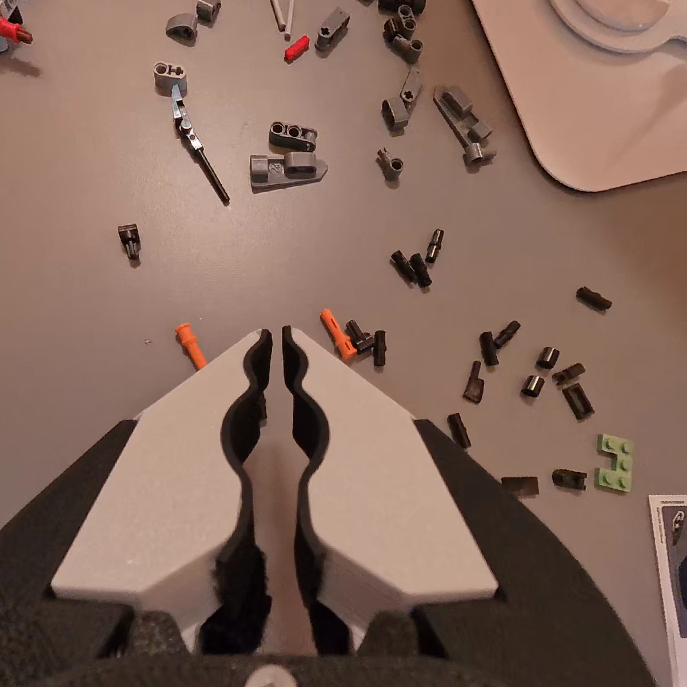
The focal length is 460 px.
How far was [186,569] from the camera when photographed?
61 mm

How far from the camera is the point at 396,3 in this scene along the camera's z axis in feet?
0.876

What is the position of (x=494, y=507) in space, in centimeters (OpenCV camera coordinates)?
(2.4, 2.8, 7.9)

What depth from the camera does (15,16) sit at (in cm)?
20.9

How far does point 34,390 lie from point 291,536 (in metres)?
0.124

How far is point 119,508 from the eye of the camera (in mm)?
68

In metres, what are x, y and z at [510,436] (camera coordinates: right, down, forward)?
(0.074, 0.046, 0.225)

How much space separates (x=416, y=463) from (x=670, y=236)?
259 mm

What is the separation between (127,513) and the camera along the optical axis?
0.068m

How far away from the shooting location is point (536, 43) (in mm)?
285

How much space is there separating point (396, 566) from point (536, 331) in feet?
0.652

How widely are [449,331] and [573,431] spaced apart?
0.246 feet

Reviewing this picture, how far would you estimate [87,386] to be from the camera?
7.08 inches

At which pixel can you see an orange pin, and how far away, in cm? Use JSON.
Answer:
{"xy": [191, 344], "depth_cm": 19.0}

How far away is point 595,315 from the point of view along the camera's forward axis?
25.4cm

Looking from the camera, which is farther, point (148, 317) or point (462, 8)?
point (462, 8)

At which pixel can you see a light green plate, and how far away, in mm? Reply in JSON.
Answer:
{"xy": [616, 471], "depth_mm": 231}
